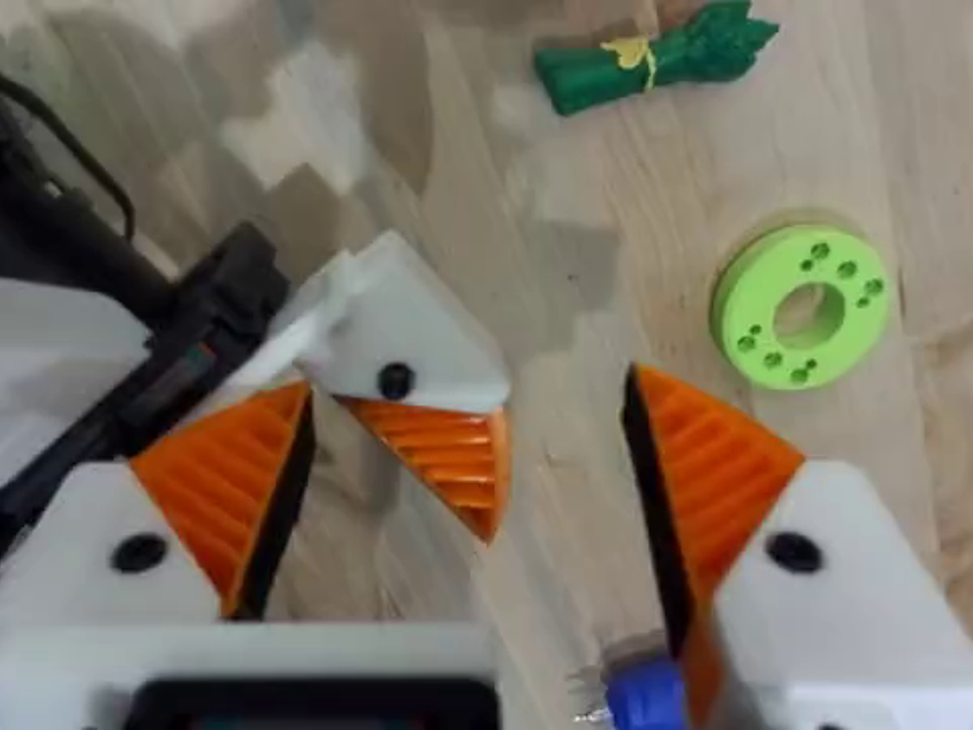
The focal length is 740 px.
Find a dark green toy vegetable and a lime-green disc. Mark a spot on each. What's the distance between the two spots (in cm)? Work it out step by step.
Dark green toy vegetable: pixel (706, 51), depth ≈ 32.3 cm
Lime-green disc: pixel (791, 357), depth ≈ 38.9 cm
Offset in the image plane ≈ 15.0 cm
Depth offset = 38.9 − 32.3 = 6.6 cm
Distance = √(offset in the image plane² + depth offset²) = √(15.0² + 6.6²) = 16.4 cm
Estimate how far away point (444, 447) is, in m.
0.223
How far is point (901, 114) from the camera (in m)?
0.363
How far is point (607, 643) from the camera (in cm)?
48.9
